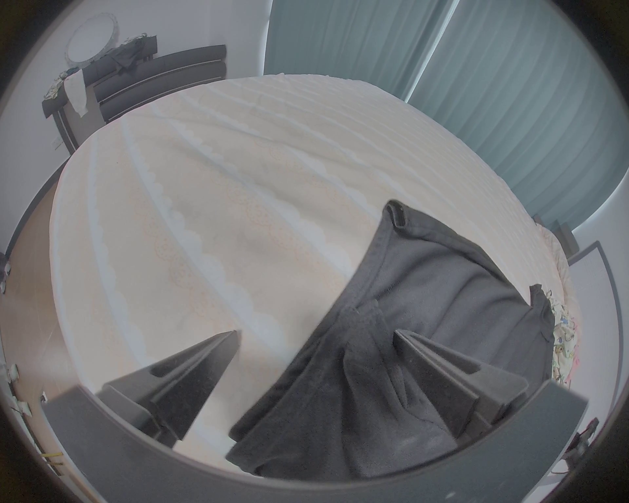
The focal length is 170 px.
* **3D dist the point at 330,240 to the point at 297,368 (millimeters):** 100
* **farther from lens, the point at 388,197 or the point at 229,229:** point at 388,197
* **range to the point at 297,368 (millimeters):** 91
